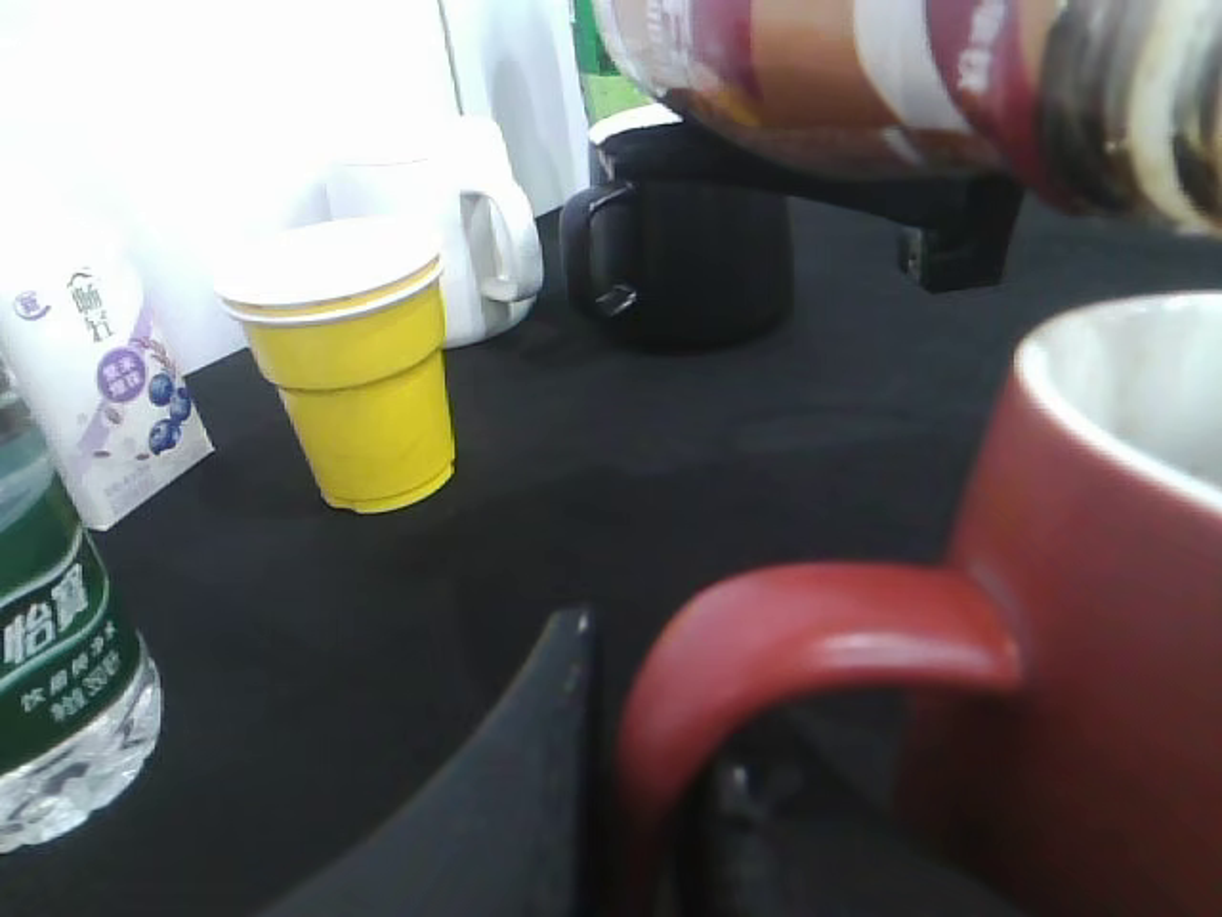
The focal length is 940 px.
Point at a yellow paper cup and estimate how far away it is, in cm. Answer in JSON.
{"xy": [337, 306], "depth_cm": 27.7}
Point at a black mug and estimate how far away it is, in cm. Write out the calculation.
Position in the image: (680, 266)
Edges: (564, 264), (793, 264)
Apparent span = 793 - 564 = 229 px
Actual span: about 10.1 cm
Depth = focal length * actual span / apparent span = 940 * 10.1 / 229 = 41.5 cm
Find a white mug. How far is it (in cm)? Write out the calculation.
Position in the image: (461, 176)
Edges: (403, 143), (483, 338)
Apparent span = sqrt((483 - 403)^2 + (338 - 143)^2) = 211 px
Actual span: about 9.4 cm
Depth = focal length * actual span / apparent span = 940 * 9.4 / 211 = 41.9 cm
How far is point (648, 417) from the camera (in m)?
0.354
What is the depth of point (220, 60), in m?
0.424
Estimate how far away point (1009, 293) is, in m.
0.412
